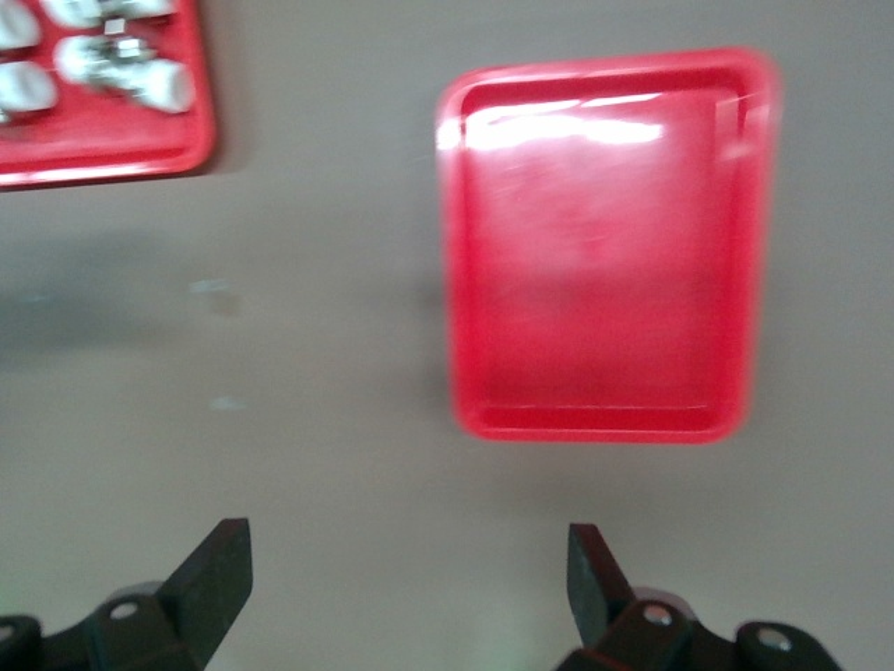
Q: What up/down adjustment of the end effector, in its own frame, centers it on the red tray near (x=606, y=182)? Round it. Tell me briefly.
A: Move the gripper 6 inches up.
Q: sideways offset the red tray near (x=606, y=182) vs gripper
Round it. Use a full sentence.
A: In the left-right direction, the red tray near (x=606, y=182) is displaced from the claw by 6 inches to the right.
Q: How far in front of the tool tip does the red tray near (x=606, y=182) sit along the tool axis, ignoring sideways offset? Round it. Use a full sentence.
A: Only counting the approach direction, the red tray near (x=606, y=182) is forward of the fingertip plane by 13 inches.
